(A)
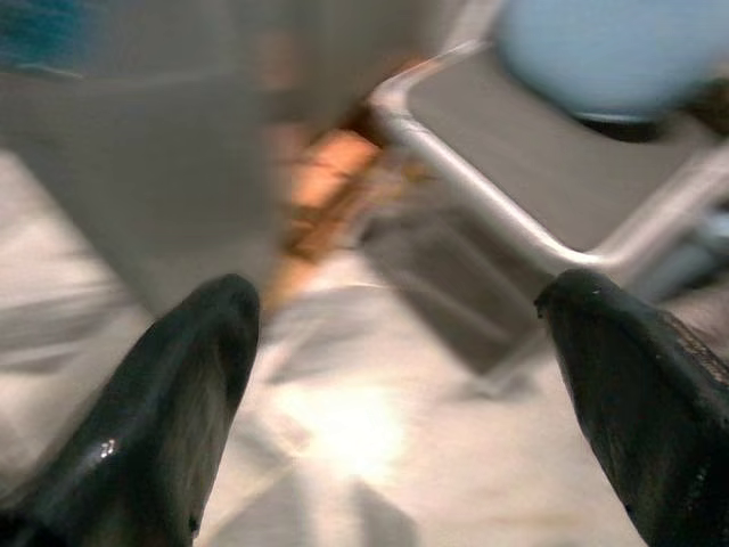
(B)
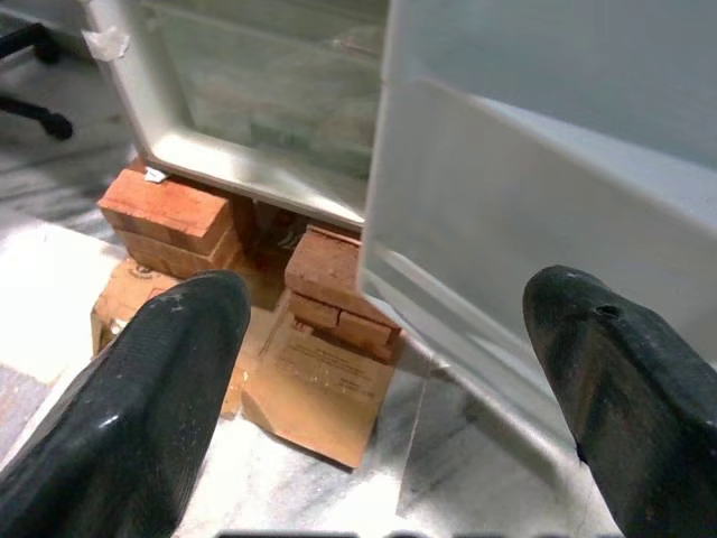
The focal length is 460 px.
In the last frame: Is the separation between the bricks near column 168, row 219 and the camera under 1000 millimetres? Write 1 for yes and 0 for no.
1

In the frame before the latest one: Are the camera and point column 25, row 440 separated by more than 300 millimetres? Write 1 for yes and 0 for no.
1

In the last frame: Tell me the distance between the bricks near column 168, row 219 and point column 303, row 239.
228 millimetres

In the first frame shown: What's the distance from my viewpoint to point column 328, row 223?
984 millimetres

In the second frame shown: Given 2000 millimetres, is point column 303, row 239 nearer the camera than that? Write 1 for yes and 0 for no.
1

